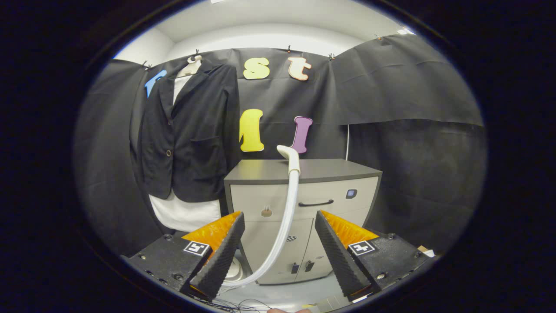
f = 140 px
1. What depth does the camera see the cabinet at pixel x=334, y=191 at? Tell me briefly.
Looks like 41.3cm.
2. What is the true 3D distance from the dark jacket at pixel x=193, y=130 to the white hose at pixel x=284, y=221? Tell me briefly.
Approximately 40.7cm.
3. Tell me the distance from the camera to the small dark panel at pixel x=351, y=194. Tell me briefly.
42.9cm, roughly.
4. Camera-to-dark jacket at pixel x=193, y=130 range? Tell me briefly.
Around 38.5cm.
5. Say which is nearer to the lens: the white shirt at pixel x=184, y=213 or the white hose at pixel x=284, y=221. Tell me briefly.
The white hose is in front.
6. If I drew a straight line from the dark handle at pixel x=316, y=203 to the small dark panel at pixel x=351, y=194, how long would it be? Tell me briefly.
They're about 13.3cm apart.
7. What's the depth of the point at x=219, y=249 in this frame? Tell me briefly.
Looks like 7.1cm.
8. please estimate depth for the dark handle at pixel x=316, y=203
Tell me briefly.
The depth is 40.9cm.
